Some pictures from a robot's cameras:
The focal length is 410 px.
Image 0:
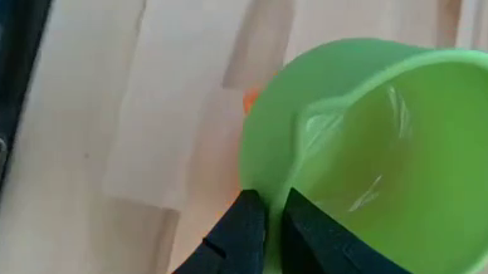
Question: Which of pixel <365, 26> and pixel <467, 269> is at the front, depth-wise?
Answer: Pixel <467, 269> is closest.

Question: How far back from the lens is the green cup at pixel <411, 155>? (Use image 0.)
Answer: It's 14.8 centimetres away.

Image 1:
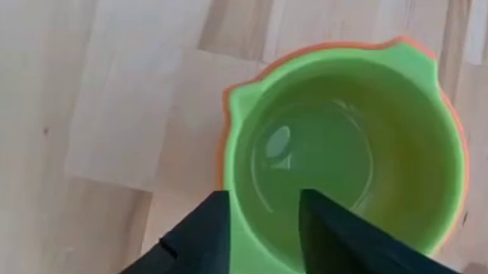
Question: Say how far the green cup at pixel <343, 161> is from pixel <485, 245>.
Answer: Estimated: 8.4 centimetres.

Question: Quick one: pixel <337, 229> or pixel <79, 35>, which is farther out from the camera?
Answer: pixel <79, 35>

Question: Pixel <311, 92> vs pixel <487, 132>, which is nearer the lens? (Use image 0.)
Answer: pixel <311, 92>

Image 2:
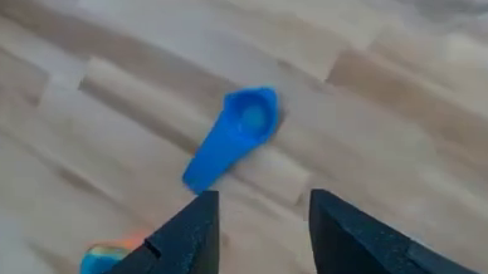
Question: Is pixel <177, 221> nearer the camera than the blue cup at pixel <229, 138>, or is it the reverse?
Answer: Pixel <177, 221> is in front.

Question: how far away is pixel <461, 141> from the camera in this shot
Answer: It's roughly 37.8 centimetres from the lens.

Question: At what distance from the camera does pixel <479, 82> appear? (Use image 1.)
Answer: I'd say 19.9 centimetres.

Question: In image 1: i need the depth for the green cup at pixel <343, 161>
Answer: It's about 17.7 centimetres away.

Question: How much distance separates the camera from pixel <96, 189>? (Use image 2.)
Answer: Pixel <96, 189> sits about 46.4 centimetres away.

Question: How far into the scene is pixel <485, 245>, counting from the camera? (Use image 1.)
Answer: Pixel <485, 245> sits about 19.6 centimetres away.

